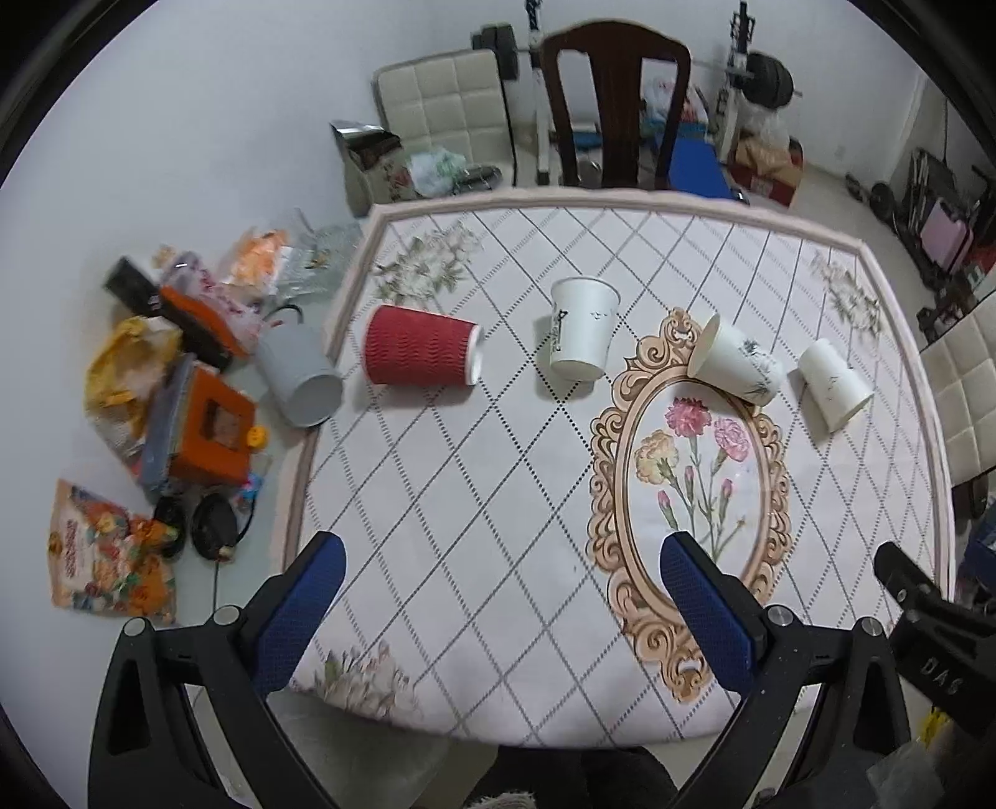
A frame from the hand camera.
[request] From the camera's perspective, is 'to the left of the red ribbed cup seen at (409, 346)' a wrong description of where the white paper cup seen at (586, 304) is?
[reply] Yes.
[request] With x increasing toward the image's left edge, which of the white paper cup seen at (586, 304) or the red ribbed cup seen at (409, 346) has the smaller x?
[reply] The white paper cup.
